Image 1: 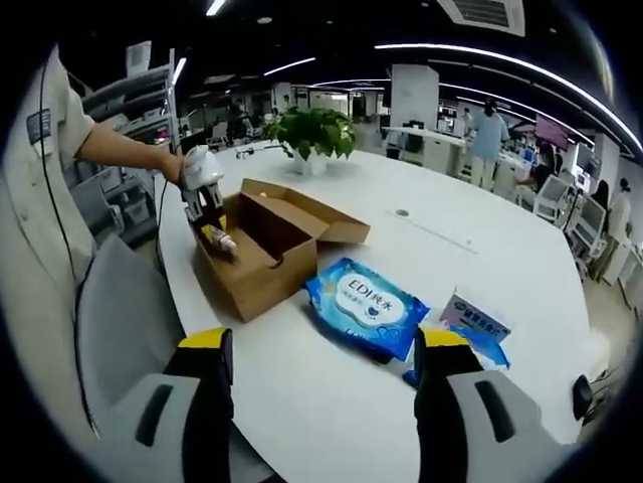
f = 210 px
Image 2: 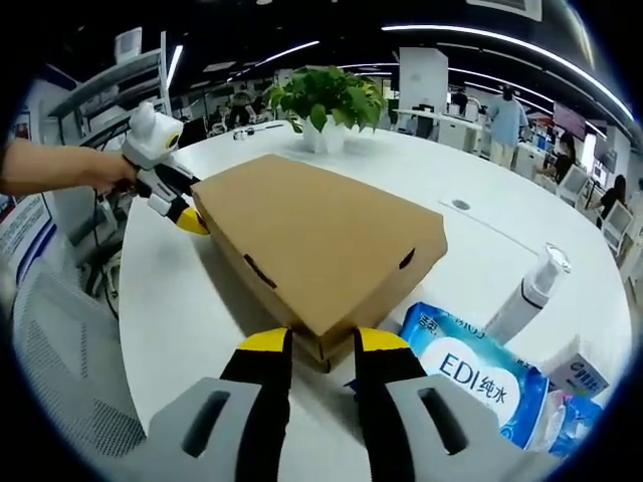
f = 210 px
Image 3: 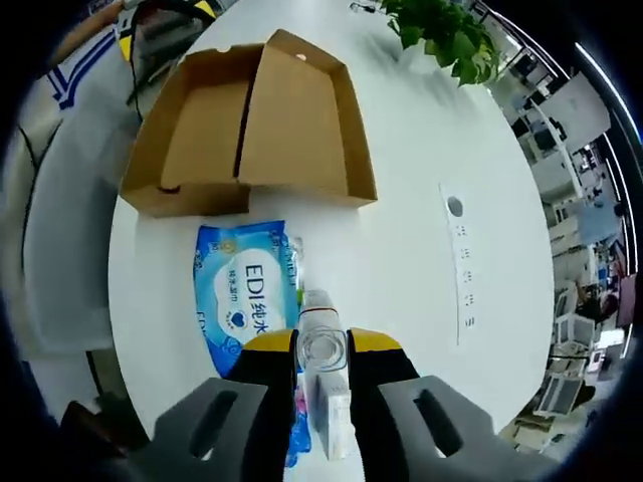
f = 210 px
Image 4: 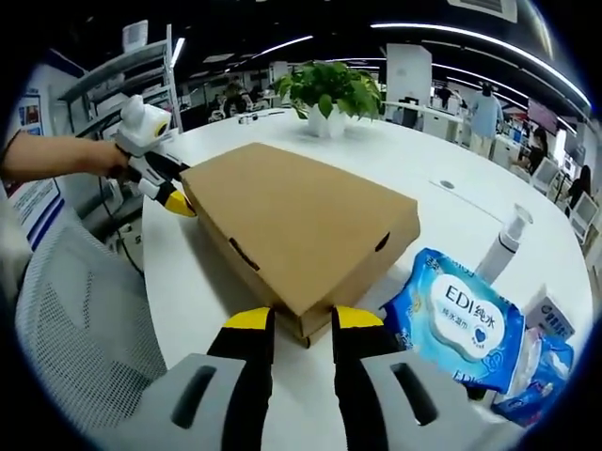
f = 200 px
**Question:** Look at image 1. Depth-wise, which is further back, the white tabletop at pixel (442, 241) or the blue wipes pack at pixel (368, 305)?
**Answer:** The white tabletop

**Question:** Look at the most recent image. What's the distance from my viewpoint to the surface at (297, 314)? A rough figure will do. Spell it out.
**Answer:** Ten centimetres

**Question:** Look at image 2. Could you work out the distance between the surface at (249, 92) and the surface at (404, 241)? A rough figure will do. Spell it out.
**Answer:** Seven hundred four centimetres

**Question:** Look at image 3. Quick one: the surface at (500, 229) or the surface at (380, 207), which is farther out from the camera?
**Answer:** The surface at (500, 229)

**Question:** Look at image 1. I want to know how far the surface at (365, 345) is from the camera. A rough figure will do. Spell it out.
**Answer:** Twenty-five centimetres

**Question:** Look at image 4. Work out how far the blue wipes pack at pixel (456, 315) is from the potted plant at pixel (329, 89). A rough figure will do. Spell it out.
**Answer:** Sixty-four centimetres

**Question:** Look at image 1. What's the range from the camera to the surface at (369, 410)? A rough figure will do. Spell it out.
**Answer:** Nineteen centimetres

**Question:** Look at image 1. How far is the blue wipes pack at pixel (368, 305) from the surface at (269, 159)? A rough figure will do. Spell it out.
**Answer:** One hundred ten centimetres

